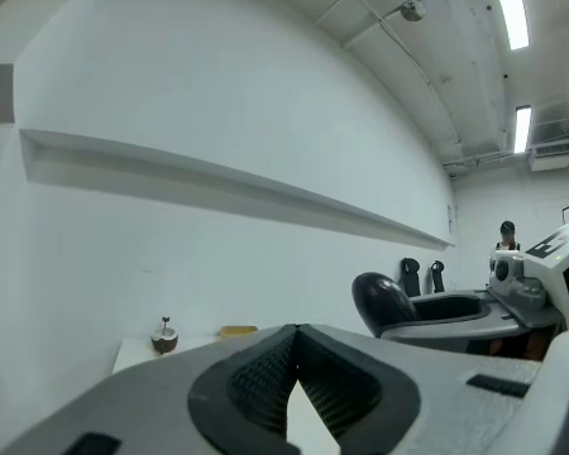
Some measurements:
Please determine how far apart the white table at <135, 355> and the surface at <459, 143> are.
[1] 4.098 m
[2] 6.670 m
[1] 4.098 m
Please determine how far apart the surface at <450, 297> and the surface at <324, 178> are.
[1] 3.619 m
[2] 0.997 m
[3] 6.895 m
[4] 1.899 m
[2] 0.997 m
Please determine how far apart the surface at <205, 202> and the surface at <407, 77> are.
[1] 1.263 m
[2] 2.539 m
[2] 2.539 m
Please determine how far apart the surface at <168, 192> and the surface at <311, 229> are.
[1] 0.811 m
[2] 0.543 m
[1] 0.811 m
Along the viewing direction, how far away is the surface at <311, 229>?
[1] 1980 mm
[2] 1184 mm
[2] 1184 mm
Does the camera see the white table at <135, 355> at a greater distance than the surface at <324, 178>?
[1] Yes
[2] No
[2] No
